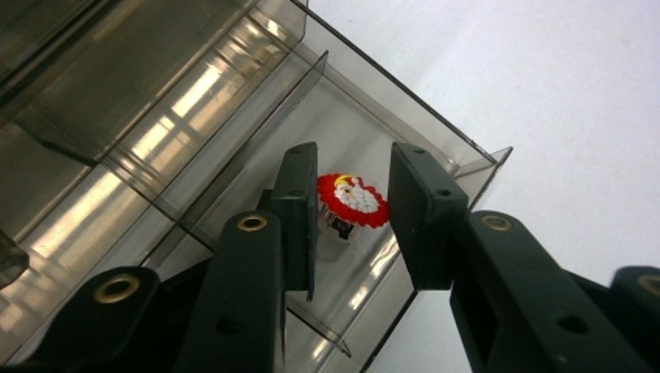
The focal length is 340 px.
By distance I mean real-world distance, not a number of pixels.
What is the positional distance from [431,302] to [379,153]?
59mm

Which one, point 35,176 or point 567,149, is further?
point 567,149

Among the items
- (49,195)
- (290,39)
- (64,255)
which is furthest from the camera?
(290,39)

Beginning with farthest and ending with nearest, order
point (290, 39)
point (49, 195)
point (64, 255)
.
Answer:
point (290, 39), point (64, 255), point (49, 195)

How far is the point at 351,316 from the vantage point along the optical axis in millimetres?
119

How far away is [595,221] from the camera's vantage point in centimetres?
13.7

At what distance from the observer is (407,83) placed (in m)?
0.14

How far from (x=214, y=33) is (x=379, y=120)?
0.226 feet

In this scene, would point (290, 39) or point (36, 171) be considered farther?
point (290, 39)

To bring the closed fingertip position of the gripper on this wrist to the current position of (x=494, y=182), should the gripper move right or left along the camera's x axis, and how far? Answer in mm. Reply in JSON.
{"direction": "right", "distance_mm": 61}

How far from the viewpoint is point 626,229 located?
138 millimetres

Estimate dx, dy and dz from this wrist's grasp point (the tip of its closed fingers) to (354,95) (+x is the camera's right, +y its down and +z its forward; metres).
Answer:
(0.005, -0.032, 0.026)

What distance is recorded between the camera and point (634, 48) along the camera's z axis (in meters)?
0.15

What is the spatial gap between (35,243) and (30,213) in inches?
2.03

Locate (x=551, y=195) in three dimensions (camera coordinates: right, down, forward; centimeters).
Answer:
(9.0, 0.3, 13.6)

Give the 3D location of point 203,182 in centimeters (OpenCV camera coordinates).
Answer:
(-4.6, -0.2, 12.1)

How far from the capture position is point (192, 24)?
3.06 inches

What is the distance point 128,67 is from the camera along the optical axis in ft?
0.23

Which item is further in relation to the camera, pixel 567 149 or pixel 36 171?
pixel 567 149

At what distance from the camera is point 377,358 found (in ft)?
0.39

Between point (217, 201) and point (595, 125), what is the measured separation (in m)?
0.16

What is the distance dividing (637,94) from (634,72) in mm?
10

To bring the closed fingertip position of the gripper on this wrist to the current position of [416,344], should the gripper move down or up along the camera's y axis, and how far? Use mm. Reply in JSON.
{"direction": "down", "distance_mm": 61}

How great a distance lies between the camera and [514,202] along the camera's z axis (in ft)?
0.44

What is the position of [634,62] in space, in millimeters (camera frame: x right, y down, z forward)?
(138, -56, 153)

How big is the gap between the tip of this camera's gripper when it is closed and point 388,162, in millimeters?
29
